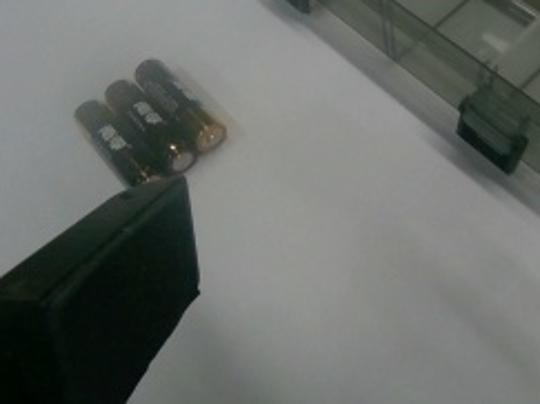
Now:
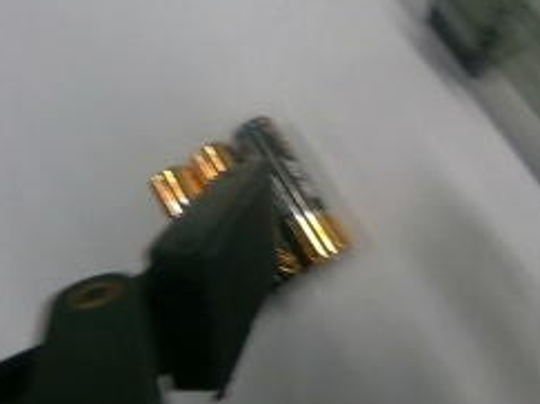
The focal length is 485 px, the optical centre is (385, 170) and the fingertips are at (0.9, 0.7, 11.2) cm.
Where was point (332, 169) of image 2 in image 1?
[209, 88]
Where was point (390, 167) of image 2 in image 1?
[252, 80]
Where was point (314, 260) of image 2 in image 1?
[197, 140]
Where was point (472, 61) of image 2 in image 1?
[299, 1]
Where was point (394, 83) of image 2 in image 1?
[251, 29]
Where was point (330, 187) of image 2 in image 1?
[206, 97]
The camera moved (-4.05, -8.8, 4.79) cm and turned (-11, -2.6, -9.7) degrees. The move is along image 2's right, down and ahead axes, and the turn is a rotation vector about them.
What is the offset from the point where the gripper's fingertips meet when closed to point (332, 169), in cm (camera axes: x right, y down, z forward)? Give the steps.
Match in image 1: (209, 88)
Lens distortion: small
Without the rotation = (209, 88) rotated by (11, 2.6, 9.7) degrees = (249, -38)
Parallax in y = -38 − 169 = -207 px
Pixels from centre = -38 − 170 = -208 px
Depth = (focal length × move down − pixels from centre × move ahead) ÷ parallax = (485 × (-8.8) − (-208) × 4.79) ÷ (-207) = (-4268 − (-996.32)) ÷ (-207) = -3271.68 ÷ (-207) = 15.8 cm
Right of the camera = (x − centre x) × depth ÷ focal length = (332 − 385) × 15.8 ÷ 485 = -1.7 cm
Down from the camera = (y − centre y) × depth ÷ focal length = (169 − 170) × 15.8 ÷ 485 = 0.0 cm
From the fingertips = (right, down, depth) − fingertips = (-1.7, 0.0, 15.8) − (0.9, 0.7, 11.2) = (-2.6, -0.7, 4.6) cm
Would the fingertips close on that exact spot? no
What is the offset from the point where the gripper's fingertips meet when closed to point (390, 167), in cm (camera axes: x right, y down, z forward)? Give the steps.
Match in image 1: (252, 80)
Lens distortion: small
Without the rotation = (252, 80) rotated by (11, 2.6, 9.7) degrees = (294, -40)
Parallax in y = -40 − 167 = -207 px
Pixels from centre = -40 − 170 = -210 px
Depth = (focal length × move down − pixels from centre × move ahead) ÷ parallax = (485 × (-8.8) − (-210) × 4.79) ÷ (-207) = (-4268 − (-1005.9)) ÷ (-207) = -3262.1 ÷ (-207) = 15.8 cm
Right of the camera = (x − centre x) × depth ÷ focal length = (390 − 385) × 15.8 ÷ 485 = 0.2 cm
Down from the camera = (y − centre y) × depth ÷ focal length = (167 − 170) × 15.8 ÷ 485 = -0.1 cm
From the fingertips = (right, down, depth) − fingertips = (0.2, -0.1, 15.8) − (0.9, 0.7, 11.2) = (-0.7, -0.8, 4.6) cm
Would the fingertips close on that exact spot? no
